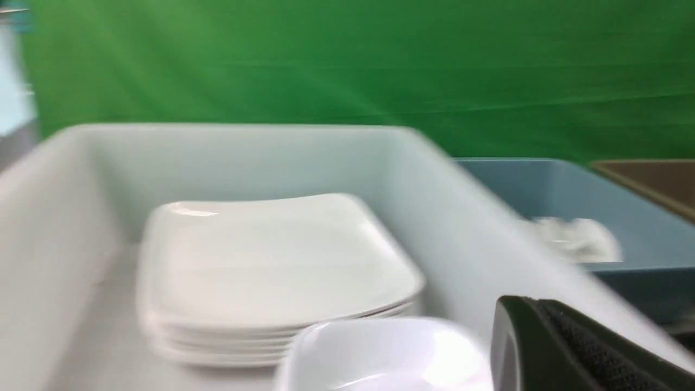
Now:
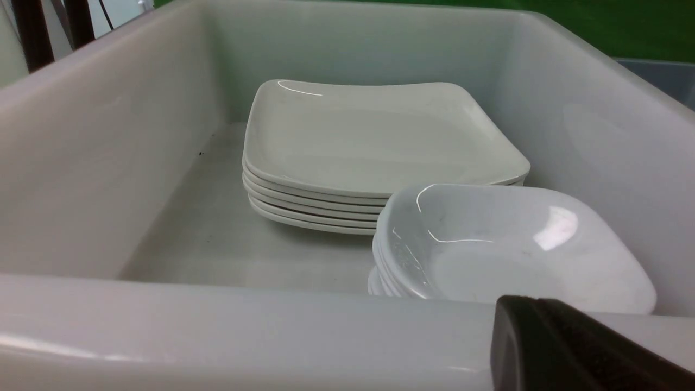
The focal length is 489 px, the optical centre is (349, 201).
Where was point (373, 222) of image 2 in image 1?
[280, 354]
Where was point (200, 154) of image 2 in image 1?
[94, 286]
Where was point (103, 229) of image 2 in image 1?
out of view
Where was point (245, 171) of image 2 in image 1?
[144, 316]
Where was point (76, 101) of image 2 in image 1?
out of view
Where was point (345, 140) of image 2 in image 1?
[247, 263]
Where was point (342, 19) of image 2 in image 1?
[237, 141]
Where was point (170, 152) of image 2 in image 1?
[62, 294]
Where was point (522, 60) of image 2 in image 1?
[403, 171]
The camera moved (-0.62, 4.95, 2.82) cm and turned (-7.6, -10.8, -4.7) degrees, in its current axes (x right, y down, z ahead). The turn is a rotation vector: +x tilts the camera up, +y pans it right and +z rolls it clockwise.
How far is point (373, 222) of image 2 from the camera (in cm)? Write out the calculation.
Match in image 1: (280, 354)
Lens distortion: small
With the camera's turn undone = (280, 354) rotated by (7.6, 10.8, 4.7) degrees = (364, 282)
Shift in y = 282 - 222 = 60 px
Pixels from centre = 282 - 201 = 81 px
Depth = (focal length × move down - pixels from centre × move ahead) / shift = (489 × 4.95 - 81 × 2.82) / 60 = (2420.55 - 228.42) / 60 = 2192.13 / 60 = 36.5 cm
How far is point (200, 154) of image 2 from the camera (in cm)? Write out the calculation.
Match in image 1: (94, 286)
Lens distortion: small
With the camera's turn undone = (94, 286) rotated by (7.6, 10.8, 4.7) degrees = (201, 201)
Shift in y = 201 - 154 = 47 px
Pixels from centre = 201 - 201 = 0 px
Depth = (focal length × move down - pixels from centre × move ahead) / shift = (489 × 4.95 - 0 × 2.82) / 47 = (2420.55 - 0) / 47 = 2420.55 / 47 = 51.5 cm
